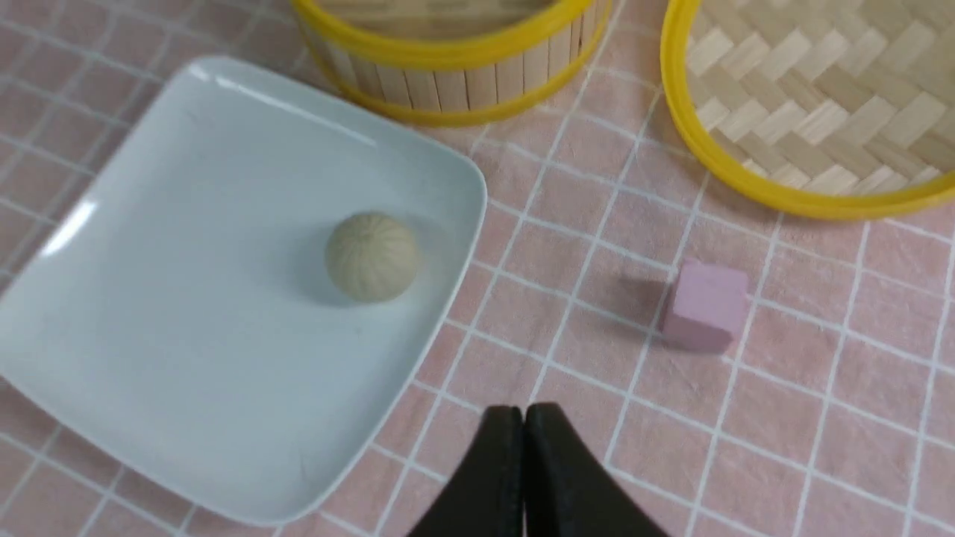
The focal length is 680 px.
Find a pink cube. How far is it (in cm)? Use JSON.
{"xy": [704, 319], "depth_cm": 35.3}
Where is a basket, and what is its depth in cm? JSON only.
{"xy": [442, 62], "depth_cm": 40.2}
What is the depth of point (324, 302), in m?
0.41
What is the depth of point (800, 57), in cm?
43.9
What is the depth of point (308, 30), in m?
0.43
